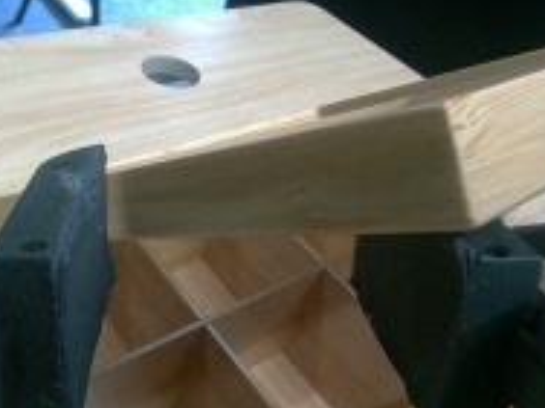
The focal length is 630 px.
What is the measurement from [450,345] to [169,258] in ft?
0.874

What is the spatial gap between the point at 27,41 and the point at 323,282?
338 mm

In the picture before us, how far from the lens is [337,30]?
2.183 feet

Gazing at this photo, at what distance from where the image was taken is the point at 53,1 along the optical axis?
1.703 m

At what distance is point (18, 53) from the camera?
0.471 metres

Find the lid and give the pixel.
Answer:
(433, 143)

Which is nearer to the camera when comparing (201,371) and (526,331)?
(526,331)

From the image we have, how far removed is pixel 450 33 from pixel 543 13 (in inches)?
8.33

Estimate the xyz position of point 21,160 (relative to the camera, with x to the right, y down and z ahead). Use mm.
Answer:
(-160, -28, 383)

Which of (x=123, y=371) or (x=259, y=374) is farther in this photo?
(x=259, y=374)

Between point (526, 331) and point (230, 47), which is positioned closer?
point (526, 331)

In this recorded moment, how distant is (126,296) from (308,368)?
9.8cm

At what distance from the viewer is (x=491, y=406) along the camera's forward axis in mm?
84

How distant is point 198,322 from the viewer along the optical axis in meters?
0.245

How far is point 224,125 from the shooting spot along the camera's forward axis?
477 mm

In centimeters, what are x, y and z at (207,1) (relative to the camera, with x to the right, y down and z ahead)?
(-21.3, -65.1, 198.8)

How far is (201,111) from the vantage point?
48.4cm

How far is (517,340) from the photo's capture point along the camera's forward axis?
81 millimetres
